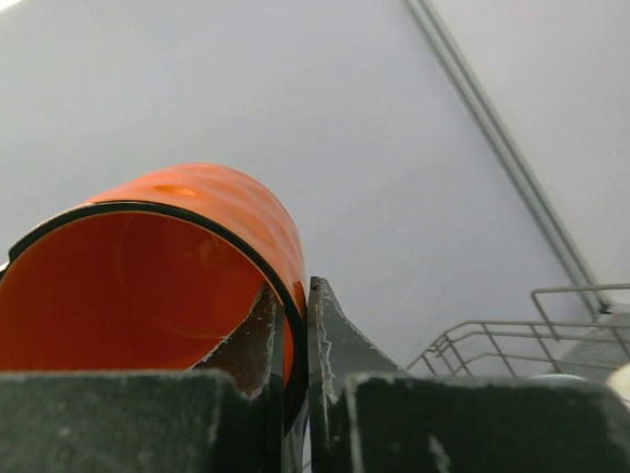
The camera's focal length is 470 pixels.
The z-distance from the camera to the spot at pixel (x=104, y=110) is 679 mm.
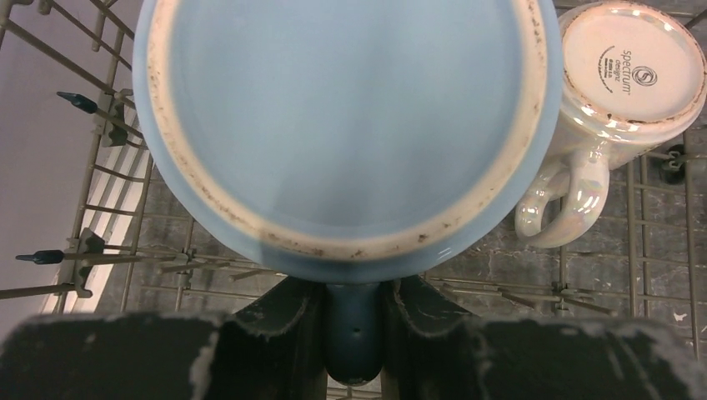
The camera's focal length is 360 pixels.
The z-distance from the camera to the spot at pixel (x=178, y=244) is 325 mm.
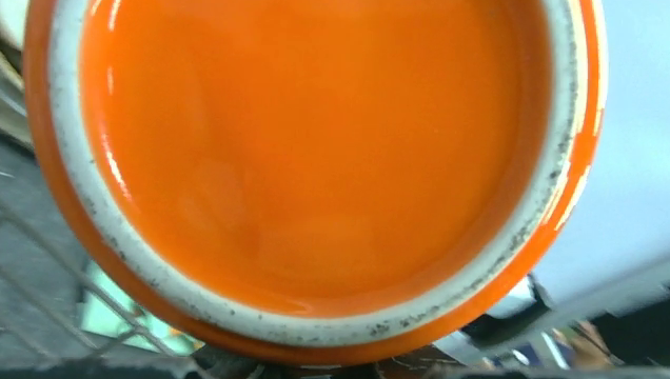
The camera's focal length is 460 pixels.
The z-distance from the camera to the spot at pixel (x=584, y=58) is 78 mm.
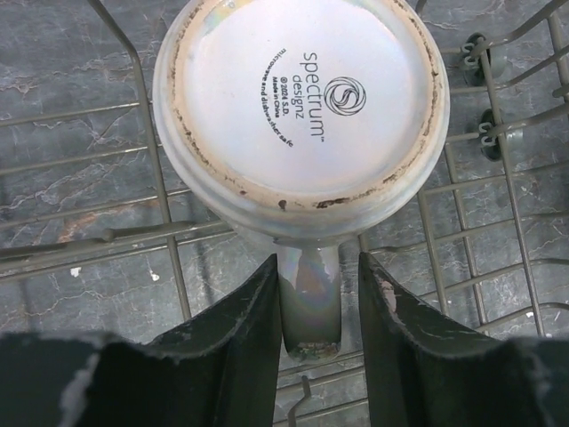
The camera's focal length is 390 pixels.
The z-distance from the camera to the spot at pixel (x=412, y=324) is 79 mm.
